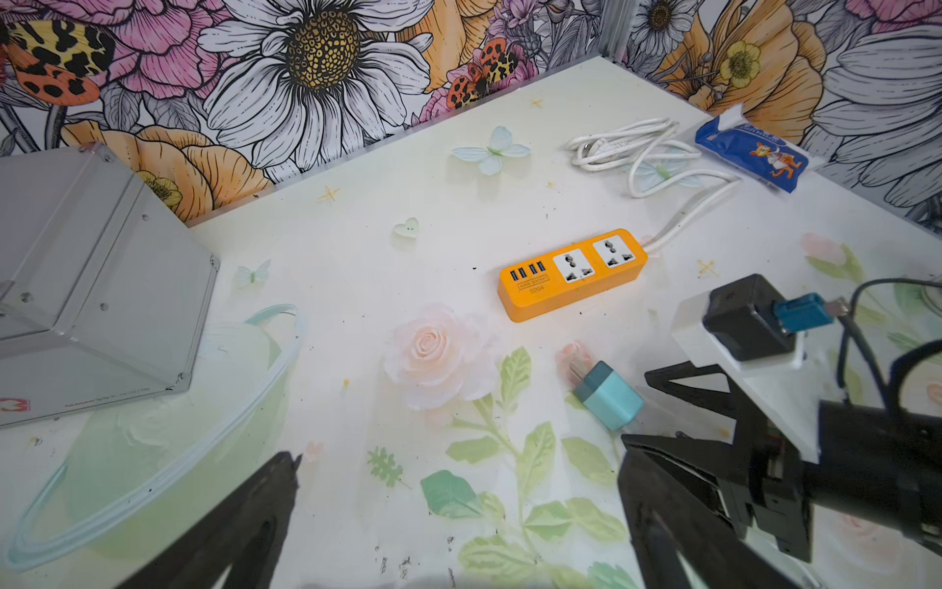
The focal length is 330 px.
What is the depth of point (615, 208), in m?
0.442
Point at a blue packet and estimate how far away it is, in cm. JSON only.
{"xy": [750, 148], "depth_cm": 44.9}
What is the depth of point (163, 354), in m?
0.310
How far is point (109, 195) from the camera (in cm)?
28.2
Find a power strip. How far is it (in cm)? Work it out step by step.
Position in the image: (551, 281)
Edges: (562, 247), (581, 298)
Apparent size = sqrt((581 - 562)^2 + (298 - 247)^2) = 54 px
Physical size ≈ 5.6 cm
Distance from the camera = focal length * physical size / apparent size = 330 * 5.6 / 54 = 34.2 cm
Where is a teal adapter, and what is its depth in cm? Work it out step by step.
Position in the image: (603, 391)
Edges: (573, 363), (632, 420)
Apparent size = sqrt((632 - 573)^2 + (420 - 363)^2) = 82 px
Physical size ≈ 7.2 cm
Distance from the camera = focal length * physical size / apparent size = 330 * 7.2 / 82 = 29.0 cm
